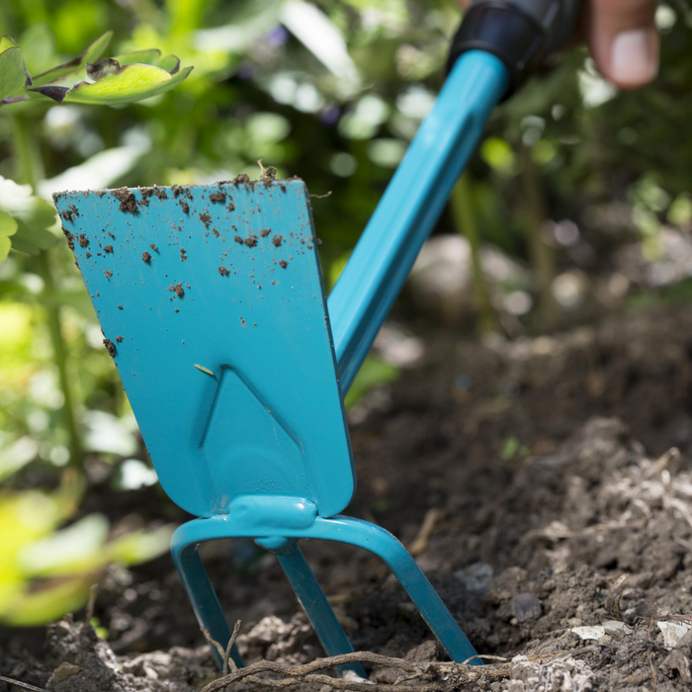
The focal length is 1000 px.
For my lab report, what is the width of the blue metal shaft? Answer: Roughly 1.7 centimetres
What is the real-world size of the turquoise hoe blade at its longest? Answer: Roughly 9.3 centimetres
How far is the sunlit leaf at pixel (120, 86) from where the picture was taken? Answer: Roughly 25.0 centimetres
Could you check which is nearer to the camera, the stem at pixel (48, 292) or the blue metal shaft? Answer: The blue metal shaft
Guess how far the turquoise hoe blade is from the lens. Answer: Roughly 25.2 centimetres
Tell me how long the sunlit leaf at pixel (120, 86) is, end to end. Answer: Roughly 3.8 centimetres
